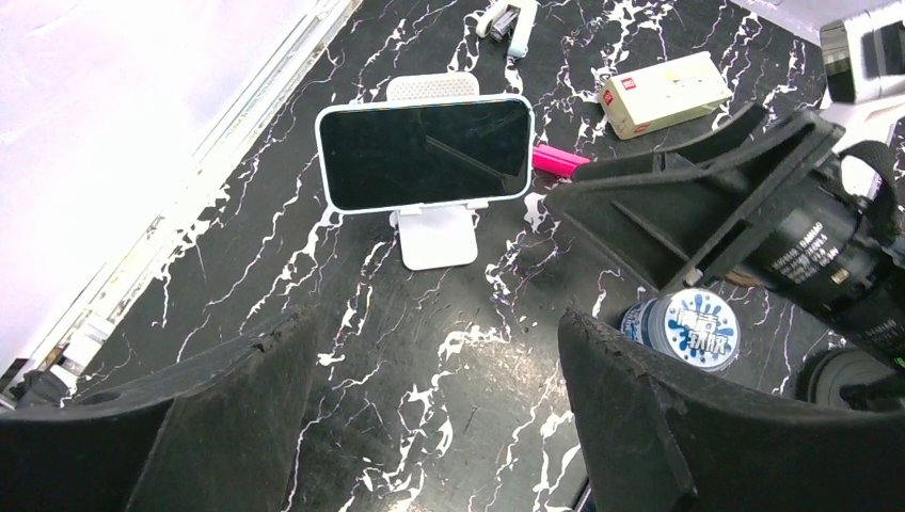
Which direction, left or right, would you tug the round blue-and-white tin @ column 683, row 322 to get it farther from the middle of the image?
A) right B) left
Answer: A)
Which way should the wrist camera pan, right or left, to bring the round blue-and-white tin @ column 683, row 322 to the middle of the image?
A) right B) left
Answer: A)
